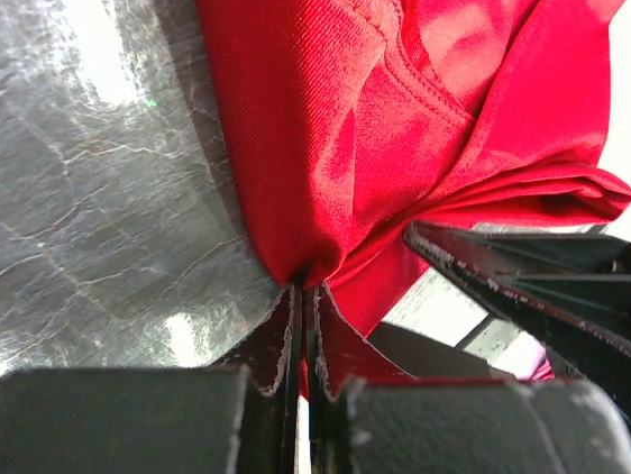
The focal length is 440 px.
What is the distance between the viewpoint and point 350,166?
0.123m

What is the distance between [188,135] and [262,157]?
18 mm

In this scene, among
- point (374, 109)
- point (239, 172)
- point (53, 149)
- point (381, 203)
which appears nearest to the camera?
point (53, 149)

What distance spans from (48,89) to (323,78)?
0.171 feet

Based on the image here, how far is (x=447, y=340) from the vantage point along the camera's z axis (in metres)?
0.333

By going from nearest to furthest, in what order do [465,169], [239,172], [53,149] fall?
[53,149] < [239,172] < [465,169]

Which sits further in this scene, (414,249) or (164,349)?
(414,249)

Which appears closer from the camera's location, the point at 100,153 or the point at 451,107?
the point at 100,153

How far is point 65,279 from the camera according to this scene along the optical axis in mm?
92

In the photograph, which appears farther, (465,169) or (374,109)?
(465,169)

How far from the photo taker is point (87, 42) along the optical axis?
7.3cm

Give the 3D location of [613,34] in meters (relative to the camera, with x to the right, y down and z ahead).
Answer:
(0.172, -0.117, 0.253)

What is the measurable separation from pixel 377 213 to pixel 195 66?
0.291 feet

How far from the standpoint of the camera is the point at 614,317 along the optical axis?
14.4 cm

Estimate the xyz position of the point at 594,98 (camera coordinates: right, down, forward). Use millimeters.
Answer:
(149, -74, 234)

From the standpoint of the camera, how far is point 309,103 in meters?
0.095

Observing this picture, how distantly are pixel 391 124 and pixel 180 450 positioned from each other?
0.127 metres

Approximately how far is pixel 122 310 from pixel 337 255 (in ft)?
0.198

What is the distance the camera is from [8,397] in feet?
0.106

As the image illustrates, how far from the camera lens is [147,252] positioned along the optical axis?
0.340ft

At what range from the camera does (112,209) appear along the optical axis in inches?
3.63

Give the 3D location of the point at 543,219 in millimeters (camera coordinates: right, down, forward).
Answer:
(114, -9, 220)

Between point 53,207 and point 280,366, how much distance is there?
5.3 cm
